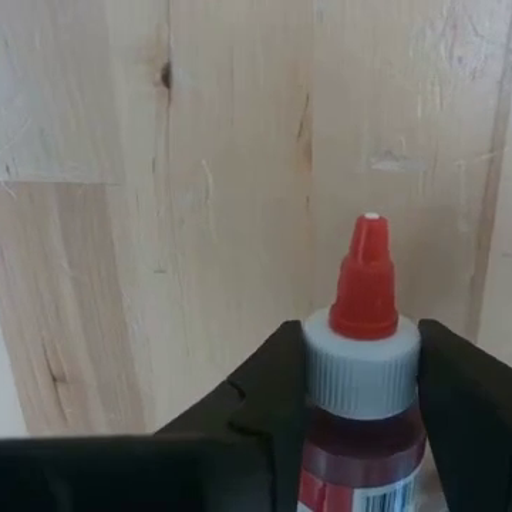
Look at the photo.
Ignoring horizontal offset, is the red food coloring bottle @ (363, 452) down or up from the white ribbed cap @ (363, 371) in the frame?
(A) up (B) down
=> (B)
Assuming the camera doesn't move, which way should the red food coloring bottle @ (363, 452) be pushed sideways so it sits in the horizontal centre of the image?
(A) right (B) left
=> (B)
